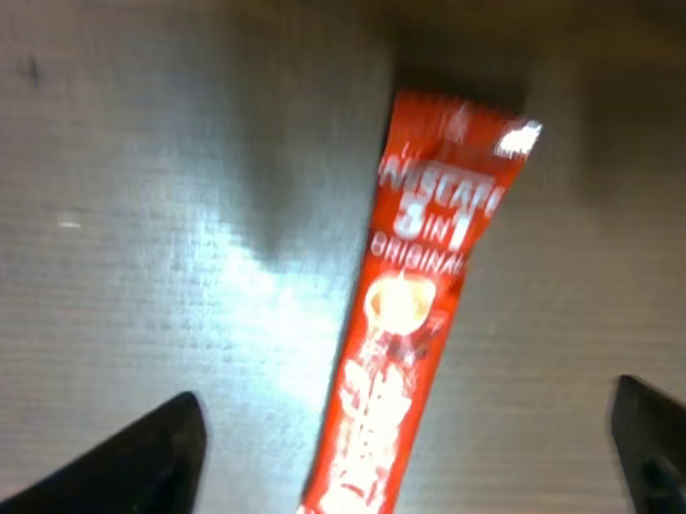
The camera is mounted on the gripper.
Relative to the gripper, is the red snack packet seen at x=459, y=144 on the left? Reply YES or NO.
NO.
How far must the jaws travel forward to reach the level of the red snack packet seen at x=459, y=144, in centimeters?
3.5 cm.
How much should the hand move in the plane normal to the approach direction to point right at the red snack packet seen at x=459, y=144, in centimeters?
Right by 1.4 cm, up by 5.0 cm.
